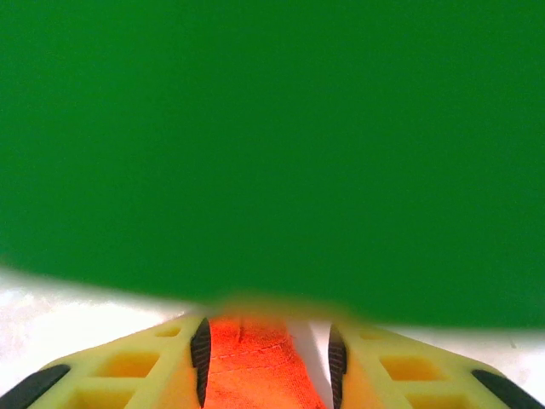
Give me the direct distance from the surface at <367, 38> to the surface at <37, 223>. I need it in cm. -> 11.5cm
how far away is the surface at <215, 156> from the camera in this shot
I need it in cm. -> 10.2cm
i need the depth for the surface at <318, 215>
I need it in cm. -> 10.5cm
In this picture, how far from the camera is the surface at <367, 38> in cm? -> 9.7cm
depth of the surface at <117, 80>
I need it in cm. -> 9.7cm
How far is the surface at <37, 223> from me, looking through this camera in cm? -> 10.4cm
